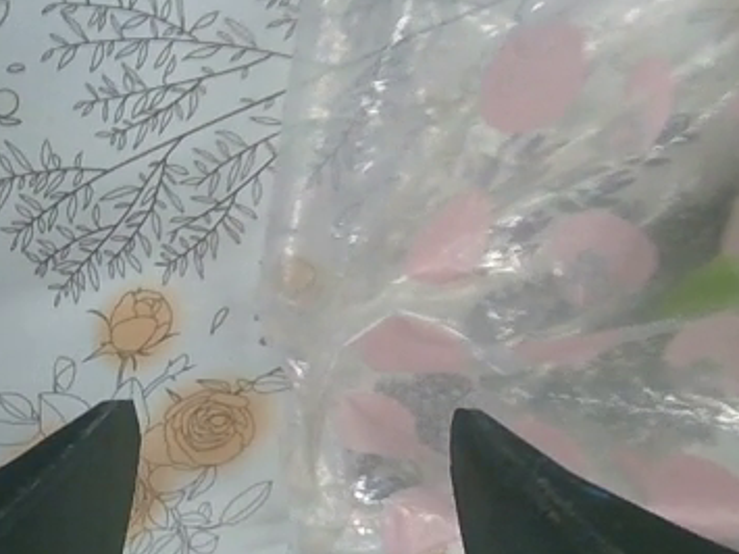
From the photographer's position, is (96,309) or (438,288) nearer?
(96,309)

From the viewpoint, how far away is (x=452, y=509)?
0.272 metres

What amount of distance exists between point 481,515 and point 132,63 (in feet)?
0.434

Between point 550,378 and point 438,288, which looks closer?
point 438,288

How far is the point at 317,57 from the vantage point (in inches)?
8.06

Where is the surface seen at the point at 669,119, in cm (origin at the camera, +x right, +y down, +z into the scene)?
(8.5, -4.4, 24.2)

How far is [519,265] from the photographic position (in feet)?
0.803

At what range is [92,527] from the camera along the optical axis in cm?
11.5

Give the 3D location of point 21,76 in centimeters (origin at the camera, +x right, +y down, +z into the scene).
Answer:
(-8.0, -4.7, 18.5)

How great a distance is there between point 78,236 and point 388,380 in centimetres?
9.9

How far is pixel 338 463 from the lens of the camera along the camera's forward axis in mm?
252

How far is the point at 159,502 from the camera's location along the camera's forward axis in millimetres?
238

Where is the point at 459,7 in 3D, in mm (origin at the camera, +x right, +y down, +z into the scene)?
(22, -67, 211)

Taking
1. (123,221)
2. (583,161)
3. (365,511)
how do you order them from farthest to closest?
(365,511)
(583,161)
(123,221)

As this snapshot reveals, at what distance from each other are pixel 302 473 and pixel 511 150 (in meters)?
0.114

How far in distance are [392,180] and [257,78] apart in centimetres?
4.6

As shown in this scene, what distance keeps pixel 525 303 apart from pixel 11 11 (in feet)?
0.526

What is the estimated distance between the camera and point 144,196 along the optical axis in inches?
8.02

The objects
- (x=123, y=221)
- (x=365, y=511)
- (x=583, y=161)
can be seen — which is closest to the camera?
(x=123, y=221)

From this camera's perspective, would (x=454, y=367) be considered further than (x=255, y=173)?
Yes

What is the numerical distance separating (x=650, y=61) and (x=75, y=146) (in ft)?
0.508

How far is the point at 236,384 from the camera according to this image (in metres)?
0.231

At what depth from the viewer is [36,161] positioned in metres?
0.192
